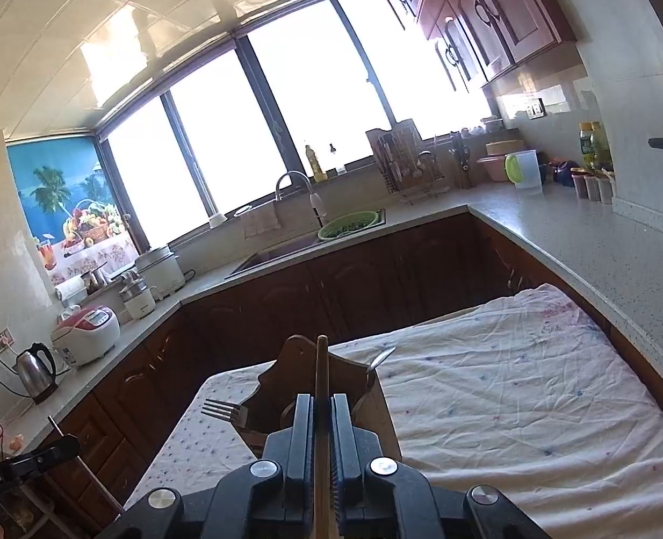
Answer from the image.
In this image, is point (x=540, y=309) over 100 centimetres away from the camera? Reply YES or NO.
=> NO
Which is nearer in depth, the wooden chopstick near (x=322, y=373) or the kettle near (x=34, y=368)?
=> The wooden chopstick
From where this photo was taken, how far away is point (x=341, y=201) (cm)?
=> Approximately 182.9 centimetres
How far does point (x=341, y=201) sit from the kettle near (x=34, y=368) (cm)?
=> Approximately 175.1 centimetres
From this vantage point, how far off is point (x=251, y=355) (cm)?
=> Approximately 161.0 centimetres
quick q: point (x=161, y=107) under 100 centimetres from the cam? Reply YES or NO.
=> NO
